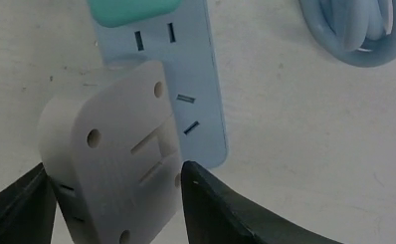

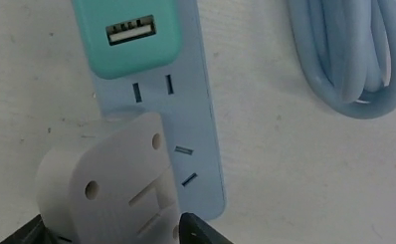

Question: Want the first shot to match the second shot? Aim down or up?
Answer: Up.

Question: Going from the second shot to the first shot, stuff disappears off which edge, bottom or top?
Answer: Top.

